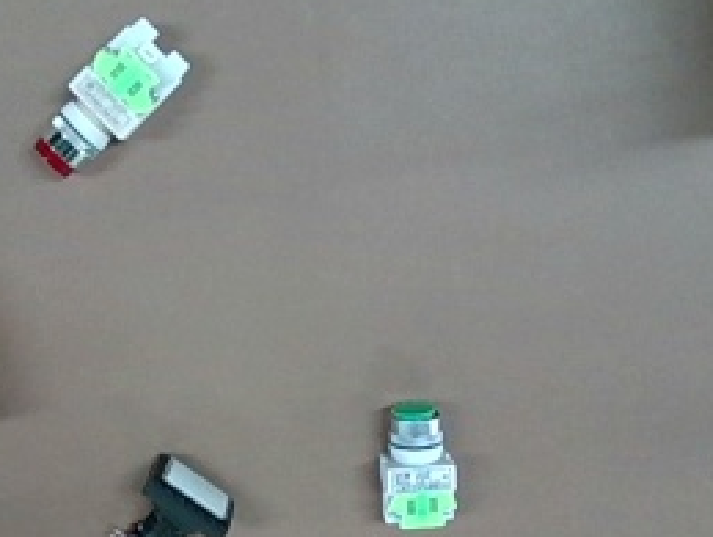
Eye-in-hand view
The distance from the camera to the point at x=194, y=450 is 0.576 m.
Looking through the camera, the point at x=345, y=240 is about 0.571 m away.
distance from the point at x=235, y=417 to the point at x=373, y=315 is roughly 0.093 m
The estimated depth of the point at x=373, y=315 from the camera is 0.578 m.
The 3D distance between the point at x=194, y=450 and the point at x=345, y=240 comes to 0.140 m.
